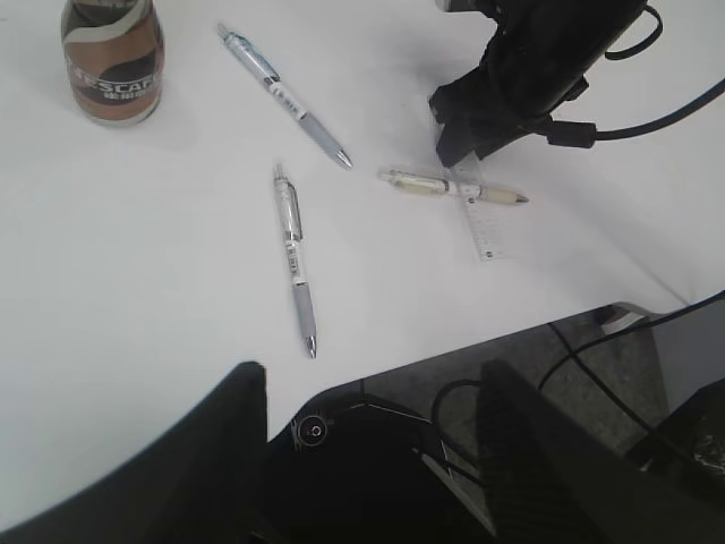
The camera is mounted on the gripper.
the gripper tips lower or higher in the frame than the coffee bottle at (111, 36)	lower
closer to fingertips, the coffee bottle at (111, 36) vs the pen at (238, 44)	the coffee bottle
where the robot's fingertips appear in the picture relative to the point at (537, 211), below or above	below
